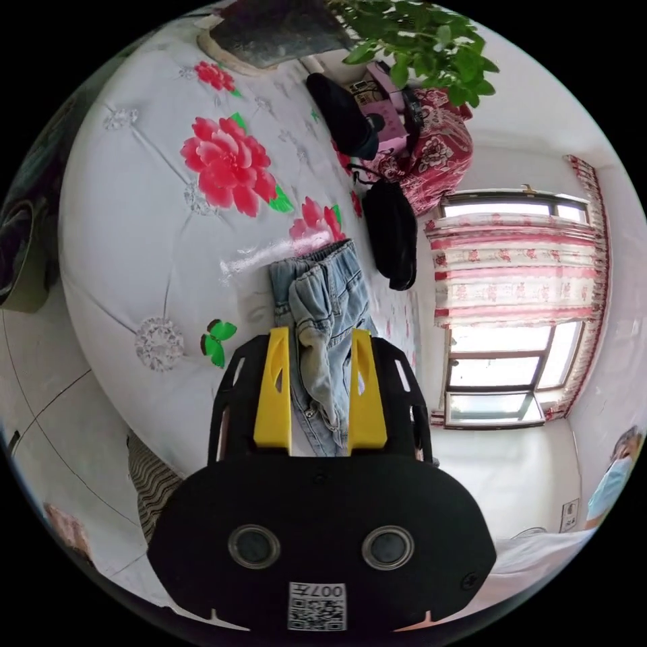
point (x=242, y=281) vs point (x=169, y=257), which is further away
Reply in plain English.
It would be point (x=242, y=281).

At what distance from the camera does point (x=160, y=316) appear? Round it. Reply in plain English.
Its depth is about 9 cm.

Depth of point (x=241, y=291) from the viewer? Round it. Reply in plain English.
14 cm or so.

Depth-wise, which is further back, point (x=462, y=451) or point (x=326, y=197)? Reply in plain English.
The more distant is point (x=462, y=451).

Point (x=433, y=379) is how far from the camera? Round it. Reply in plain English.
It's 197 cm away.

